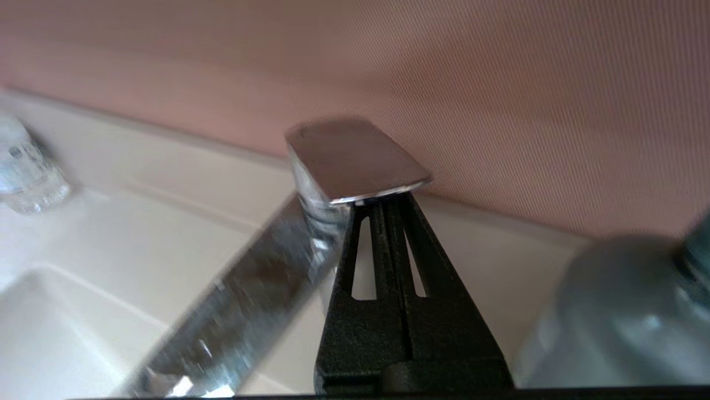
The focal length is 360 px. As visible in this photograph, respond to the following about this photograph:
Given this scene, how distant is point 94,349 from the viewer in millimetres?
350

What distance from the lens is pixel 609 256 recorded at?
0.14 m

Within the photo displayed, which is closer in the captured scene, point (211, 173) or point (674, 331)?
point (674, 331)

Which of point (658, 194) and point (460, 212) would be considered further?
point (460, 212)

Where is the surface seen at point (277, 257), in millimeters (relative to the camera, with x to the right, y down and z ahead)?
(-37, 26, 170)

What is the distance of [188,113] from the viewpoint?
0.32 m

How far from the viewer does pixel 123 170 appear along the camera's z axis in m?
0.43

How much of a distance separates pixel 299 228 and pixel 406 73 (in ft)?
0.34

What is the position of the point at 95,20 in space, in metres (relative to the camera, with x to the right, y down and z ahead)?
(-0.222, -0.155, 0.298)

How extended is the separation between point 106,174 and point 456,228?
0.46 metres

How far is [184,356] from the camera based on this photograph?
0.13 meters

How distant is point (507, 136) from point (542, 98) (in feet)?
0.09

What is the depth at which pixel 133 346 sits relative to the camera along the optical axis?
31.6 centimetres

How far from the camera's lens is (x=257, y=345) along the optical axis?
0.14 meters

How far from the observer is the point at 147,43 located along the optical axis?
0.932 feet

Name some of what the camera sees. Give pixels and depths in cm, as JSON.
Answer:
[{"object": "faucet", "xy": [355, 161], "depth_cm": 13.0}, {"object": "bottle", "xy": [615, 317], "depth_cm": 12.3}]

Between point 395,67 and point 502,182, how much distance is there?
0.302ft

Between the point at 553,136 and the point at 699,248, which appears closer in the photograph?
the point at 699,248
